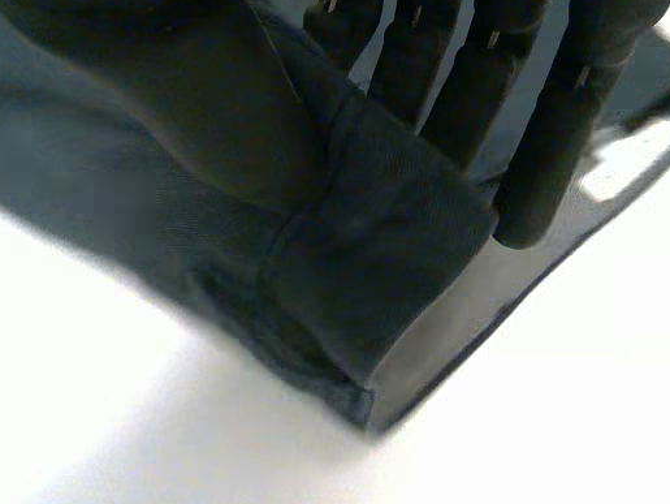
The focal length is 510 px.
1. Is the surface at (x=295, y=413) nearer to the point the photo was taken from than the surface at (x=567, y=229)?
yes
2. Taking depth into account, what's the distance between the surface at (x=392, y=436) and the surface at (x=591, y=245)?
0.143 m
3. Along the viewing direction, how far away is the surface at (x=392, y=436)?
0.215 m
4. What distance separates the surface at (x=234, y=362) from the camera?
0.213 m
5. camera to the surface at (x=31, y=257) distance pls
0.213 m
